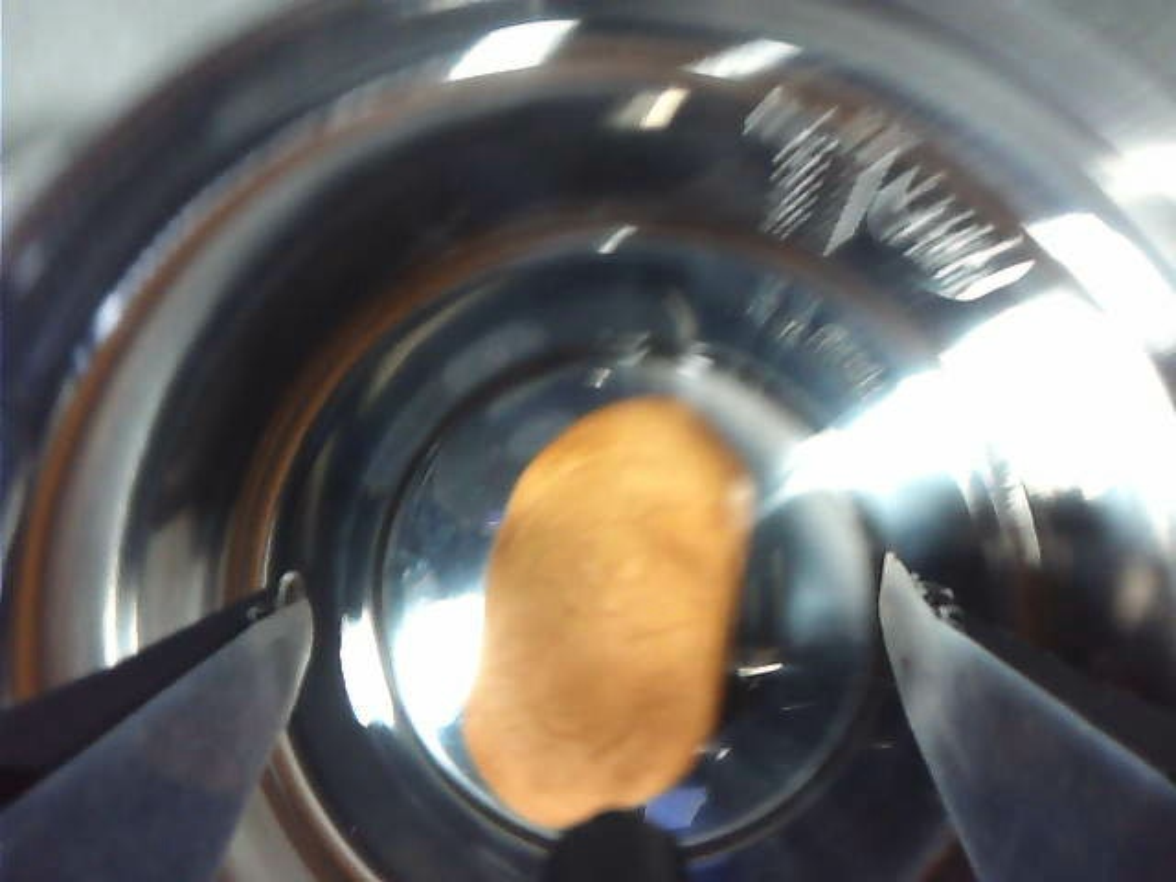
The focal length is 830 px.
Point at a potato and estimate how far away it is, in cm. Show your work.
Position in the image: (610, 605)
Endpoints: (486, 591), (732, 636)
Apparent span = √((732 − 486)² + (636 − 591)²) = 250 px
Actual span ≈ 5.0 cm
Distance from the camera = focal length × actual span ÷ apparent span = 830 × 5.0 ÷ 250 = 16.6 cm
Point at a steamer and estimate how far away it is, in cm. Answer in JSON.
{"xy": [921, 237], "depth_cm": 16.9}
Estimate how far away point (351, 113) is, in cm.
15.5
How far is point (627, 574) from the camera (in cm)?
16.1
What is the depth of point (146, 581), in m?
0.17
